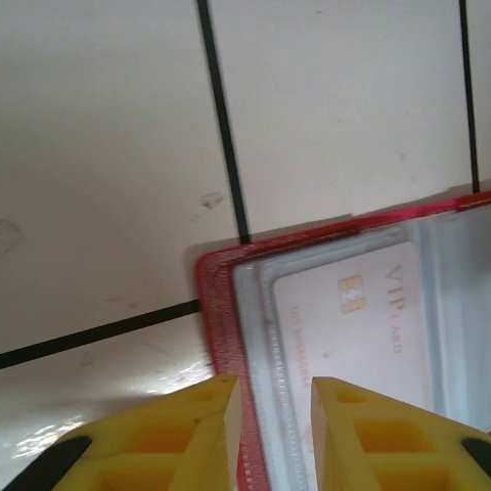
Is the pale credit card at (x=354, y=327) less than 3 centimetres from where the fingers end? No.
